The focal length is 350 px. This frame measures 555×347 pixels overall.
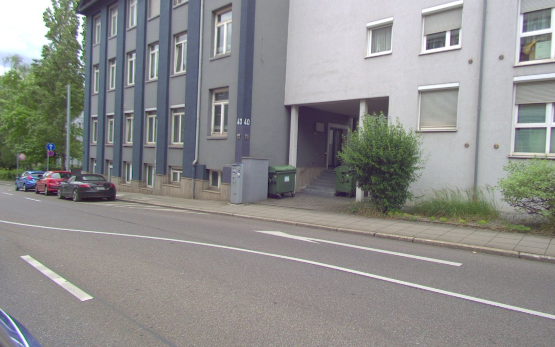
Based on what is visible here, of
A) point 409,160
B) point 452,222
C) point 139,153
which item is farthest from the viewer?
point 139,153

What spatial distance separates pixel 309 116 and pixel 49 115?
100 ft

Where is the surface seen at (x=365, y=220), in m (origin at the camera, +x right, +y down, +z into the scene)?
(2.64, 1.36, 10.29)

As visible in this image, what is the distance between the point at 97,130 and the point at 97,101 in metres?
2.06

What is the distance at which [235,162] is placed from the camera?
15281 millimetres

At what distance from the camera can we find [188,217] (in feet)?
39.1

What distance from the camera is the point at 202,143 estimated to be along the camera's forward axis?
1732 centimetres

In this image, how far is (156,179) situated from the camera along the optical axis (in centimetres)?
2014

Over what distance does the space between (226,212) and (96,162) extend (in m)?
18.0

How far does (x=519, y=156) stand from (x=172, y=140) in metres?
16.3

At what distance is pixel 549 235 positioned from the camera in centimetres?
759

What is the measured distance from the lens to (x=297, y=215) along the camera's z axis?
1169 cm

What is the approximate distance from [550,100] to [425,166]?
4.08 m

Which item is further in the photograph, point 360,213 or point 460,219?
point 360,213

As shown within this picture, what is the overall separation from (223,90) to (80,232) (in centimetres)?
983

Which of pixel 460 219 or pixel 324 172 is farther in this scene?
pixel 324 172

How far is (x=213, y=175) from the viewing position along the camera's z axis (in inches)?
679

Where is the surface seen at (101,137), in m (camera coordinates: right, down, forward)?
(-12.75, -2.55, 25.78)

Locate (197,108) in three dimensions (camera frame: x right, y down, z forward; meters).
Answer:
(-3.96, -3.15, 17.38)

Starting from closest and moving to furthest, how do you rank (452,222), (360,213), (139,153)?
(452,222)
(360,213)
(139,153)

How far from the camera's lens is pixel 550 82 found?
31.9 feet

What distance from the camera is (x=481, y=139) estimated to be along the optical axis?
35.7 feet

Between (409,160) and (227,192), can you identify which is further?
(227,192)
